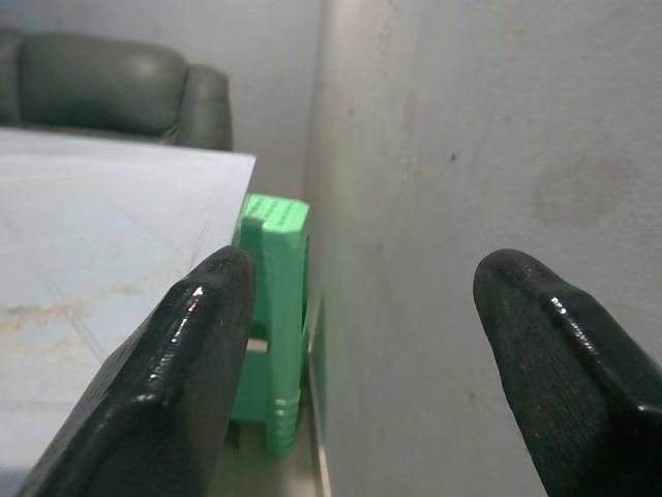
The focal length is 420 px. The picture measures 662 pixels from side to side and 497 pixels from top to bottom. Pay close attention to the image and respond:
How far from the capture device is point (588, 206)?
0.785 ft

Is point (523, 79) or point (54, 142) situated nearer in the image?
point (523, 79)

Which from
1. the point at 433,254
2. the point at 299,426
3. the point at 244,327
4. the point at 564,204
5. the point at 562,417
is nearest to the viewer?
the point at 562,417

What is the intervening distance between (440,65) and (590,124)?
26.1cm

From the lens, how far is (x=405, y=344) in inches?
20.18

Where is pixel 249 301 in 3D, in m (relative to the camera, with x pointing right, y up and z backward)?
(-0.019, -0.014, -0.099)

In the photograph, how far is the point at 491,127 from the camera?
348 millimetres

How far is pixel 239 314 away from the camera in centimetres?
8.6

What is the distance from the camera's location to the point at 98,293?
1.021ft

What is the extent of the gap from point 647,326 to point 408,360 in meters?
0.322

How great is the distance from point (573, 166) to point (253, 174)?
0.606 metres

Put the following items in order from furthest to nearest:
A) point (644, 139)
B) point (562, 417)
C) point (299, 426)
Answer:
point (299, 426) → point (644, 139) → point (562, 417)

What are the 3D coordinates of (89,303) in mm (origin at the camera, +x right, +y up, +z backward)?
(-171, -43, -297)

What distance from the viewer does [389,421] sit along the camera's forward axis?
1.809 feet

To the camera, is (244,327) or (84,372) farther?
(84,372)

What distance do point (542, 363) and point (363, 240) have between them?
27.16 inches

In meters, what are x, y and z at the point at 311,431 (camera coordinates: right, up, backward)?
(-0.047, -0.483, -1.078)

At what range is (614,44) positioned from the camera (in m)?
0.230

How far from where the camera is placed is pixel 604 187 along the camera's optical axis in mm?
229

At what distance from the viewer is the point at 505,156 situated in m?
0.324

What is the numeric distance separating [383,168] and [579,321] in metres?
0.618

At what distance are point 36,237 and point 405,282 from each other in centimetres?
40.1

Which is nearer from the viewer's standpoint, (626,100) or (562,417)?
(562,417)
